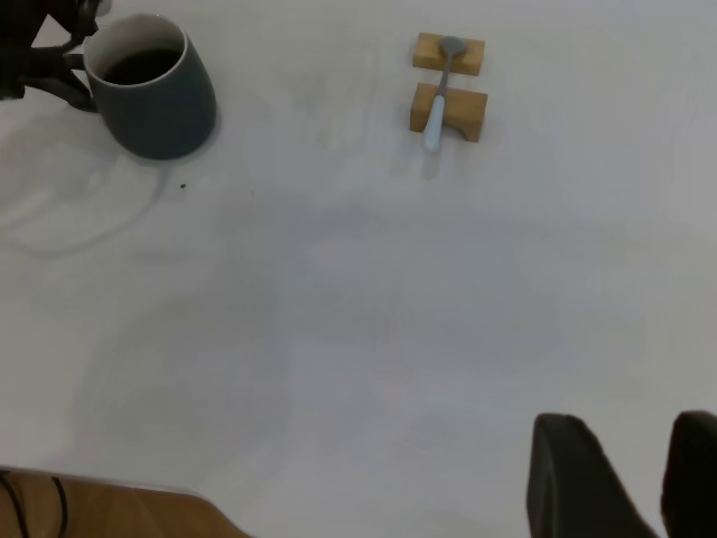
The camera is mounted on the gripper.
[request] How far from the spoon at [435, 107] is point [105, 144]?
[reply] Around 0.28 m.
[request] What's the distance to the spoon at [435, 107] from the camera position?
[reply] Around 0.55 m.
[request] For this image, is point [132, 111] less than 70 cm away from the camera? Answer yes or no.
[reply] Yes.
